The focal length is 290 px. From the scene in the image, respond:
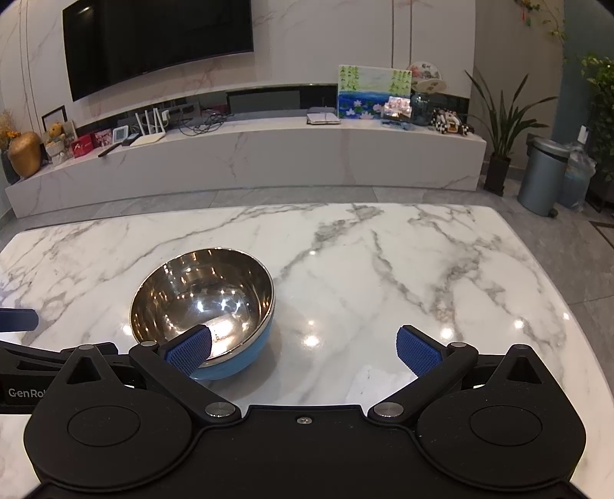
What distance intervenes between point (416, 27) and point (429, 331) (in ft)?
5.223

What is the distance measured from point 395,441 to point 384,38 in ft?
5.425

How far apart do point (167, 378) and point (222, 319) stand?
0.677 ft

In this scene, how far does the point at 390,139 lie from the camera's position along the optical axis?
1.262m

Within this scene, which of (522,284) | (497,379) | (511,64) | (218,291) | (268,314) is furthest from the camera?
(511,64)

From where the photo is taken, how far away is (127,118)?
1.379m

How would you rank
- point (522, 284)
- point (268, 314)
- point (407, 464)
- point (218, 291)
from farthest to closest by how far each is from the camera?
1. point (522, 284)
2. point (218, 291)
3. point (268, 314)
4. point (407, 464)

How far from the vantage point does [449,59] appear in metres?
1.156

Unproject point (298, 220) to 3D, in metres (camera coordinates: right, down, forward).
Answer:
(-0.011, -0.059, 0.447)

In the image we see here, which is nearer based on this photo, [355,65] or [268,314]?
[268,314]

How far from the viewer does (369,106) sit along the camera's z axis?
1.349 metres

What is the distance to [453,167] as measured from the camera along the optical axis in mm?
1329

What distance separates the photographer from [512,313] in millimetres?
284

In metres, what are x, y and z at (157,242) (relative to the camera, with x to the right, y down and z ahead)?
(-0.236, -0.026, 0.416)

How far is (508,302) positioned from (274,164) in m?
1.256

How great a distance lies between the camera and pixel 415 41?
1123 mm

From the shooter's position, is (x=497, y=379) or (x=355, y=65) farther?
(x=355, y=65)

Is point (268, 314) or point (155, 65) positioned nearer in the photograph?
point (268, 314)

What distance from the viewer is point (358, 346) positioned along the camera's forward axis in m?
0.271

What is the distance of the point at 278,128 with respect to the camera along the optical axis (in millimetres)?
1277

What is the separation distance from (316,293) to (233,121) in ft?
4.697

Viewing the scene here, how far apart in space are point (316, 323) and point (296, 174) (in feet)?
3.955

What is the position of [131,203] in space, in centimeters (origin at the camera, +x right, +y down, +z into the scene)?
(-101.5, -32.2, 143.4)
